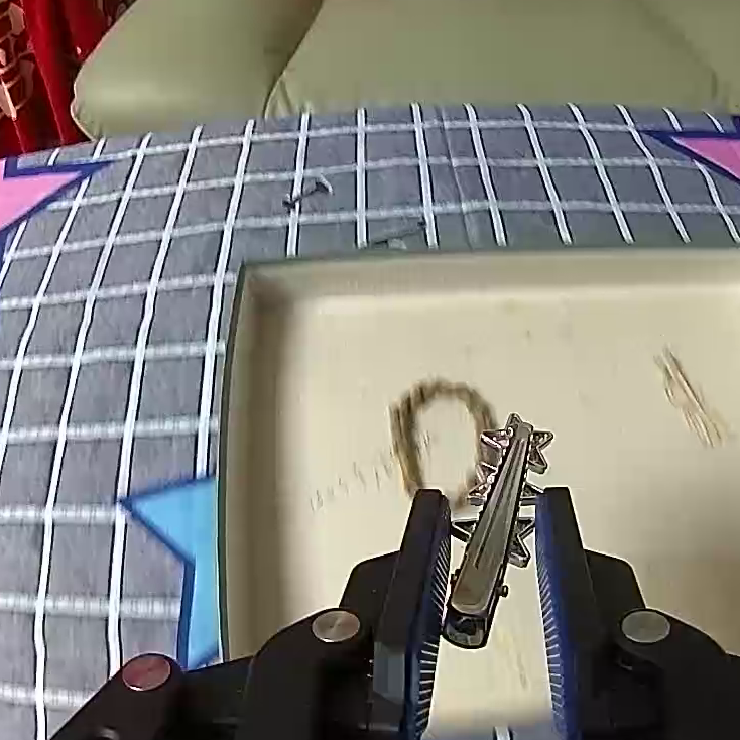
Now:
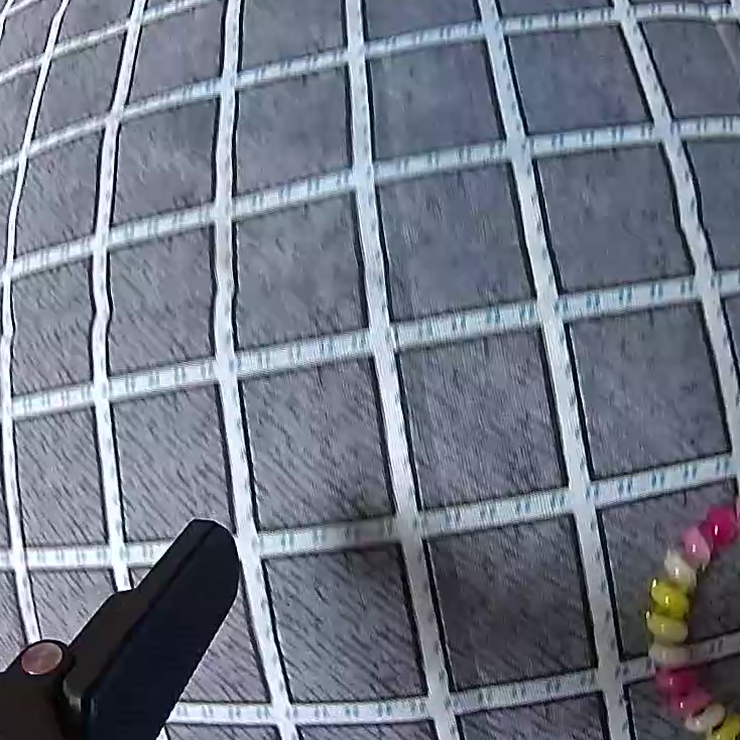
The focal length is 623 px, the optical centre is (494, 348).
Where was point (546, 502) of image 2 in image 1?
out of view
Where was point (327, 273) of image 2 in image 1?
out of view
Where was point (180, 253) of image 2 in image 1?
out of view
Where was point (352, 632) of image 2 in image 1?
out of view
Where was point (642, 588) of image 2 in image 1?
out of view
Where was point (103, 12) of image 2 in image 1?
out of view
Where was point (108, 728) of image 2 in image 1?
on the gripper
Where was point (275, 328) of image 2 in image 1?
out of view
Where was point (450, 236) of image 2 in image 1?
out of view
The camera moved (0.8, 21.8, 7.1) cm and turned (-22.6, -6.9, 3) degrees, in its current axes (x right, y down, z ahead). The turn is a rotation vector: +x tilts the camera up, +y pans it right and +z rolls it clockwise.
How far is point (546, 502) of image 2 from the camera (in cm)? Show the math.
Same point in image 1: out of view, so can't triangulate
Estimated depth ≈ 13.4 cm
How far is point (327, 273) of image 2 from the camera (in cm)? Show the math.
Same point in image 1: out of view, so can't triangulate
Estimated depth ≈ 14.5 cm
